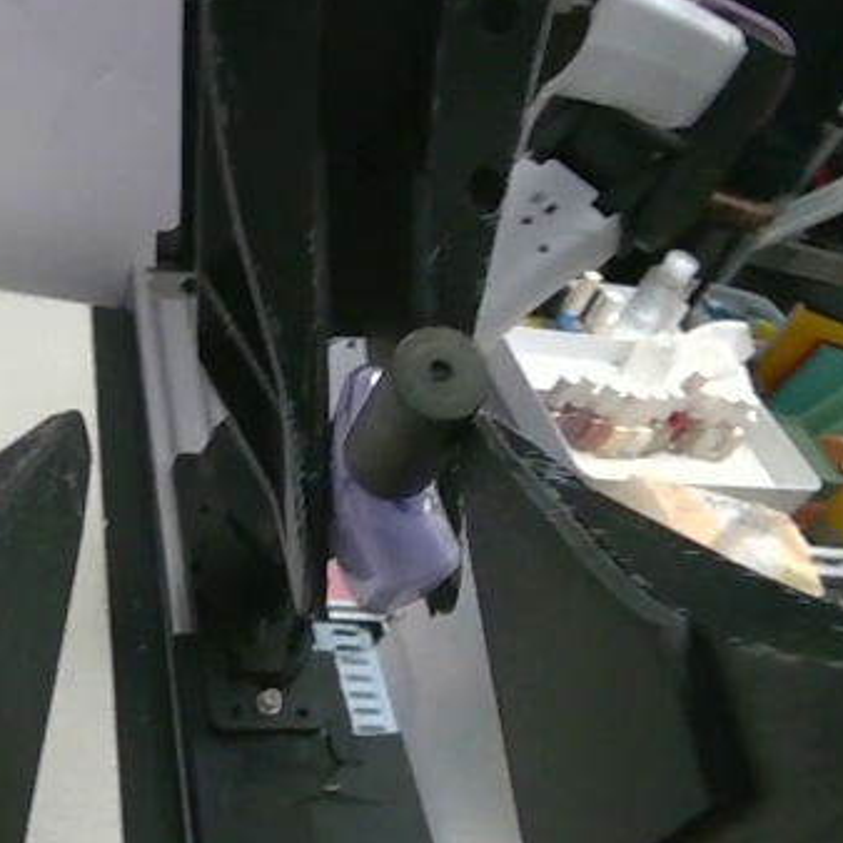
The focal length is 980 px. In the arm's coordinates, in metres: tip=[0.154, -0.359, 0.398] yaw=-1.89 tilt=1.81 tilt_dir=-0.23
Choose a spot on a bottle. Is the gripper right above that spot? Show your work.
Bottle: pixel (390, 515)
Spot straight below the gripper: below the image
Offset right in the image ≈ 0.026 m
Offset up in the image ≈ 0.004 m
Image right, in the arm's axes = (cos(yaw), sin(yaw)) = (cos(-1.89), sin(-1.89)) = (-0.314, -0.949)
Image up, in the arm's axes = (-sin(yaw), cos(yaw)) = (0.949, -0.314)
Move = offset right * image right + offset up * image up = 0.026 * (-0.314, -0.949) + 0.004 * (0.949, -0.314) = (-0.004, -0.026) m
Goal = tip + move = (0.154, -0.359) + (-0.004, -0.026) = (0.150, -0.385) m
Length of the move = sqrt((-0.004)^2 + (-0.026)^2) = 0.026 m
Lined up (within 0.02 m)? 0.026 >= 0.02, so no
